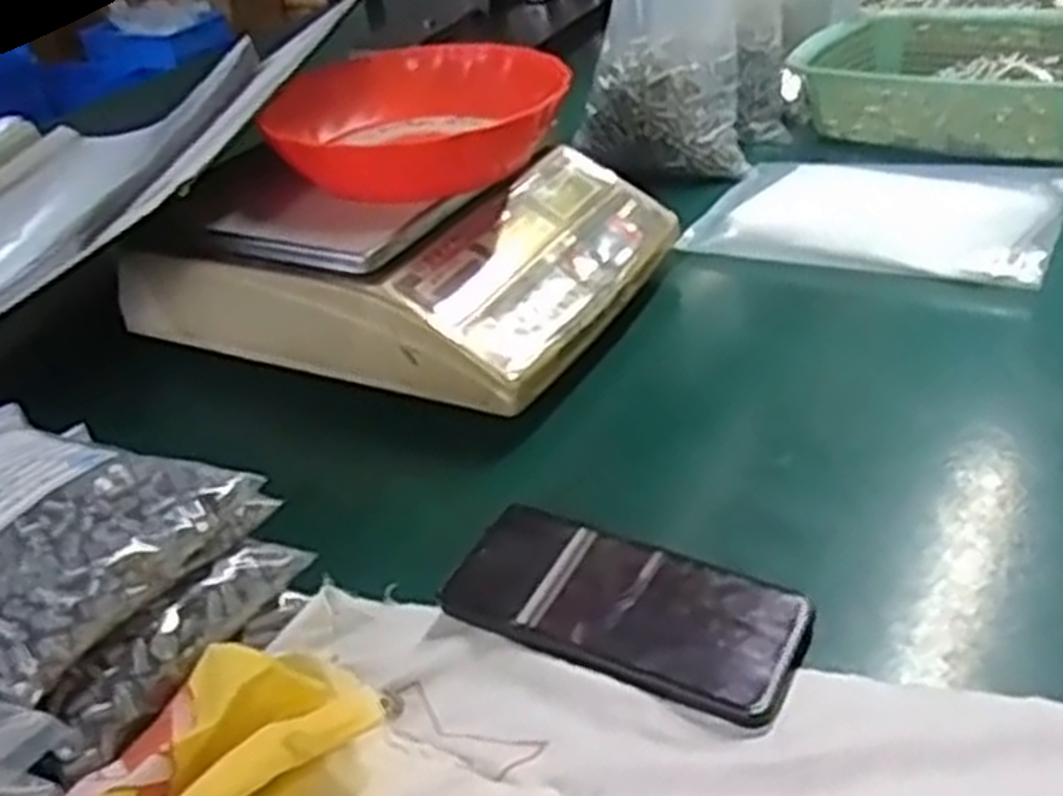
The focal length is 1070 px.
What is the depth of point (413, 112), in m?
0.736
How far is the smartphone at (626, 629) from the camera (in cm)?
49.4
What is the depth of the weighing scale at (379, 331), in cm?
77.6
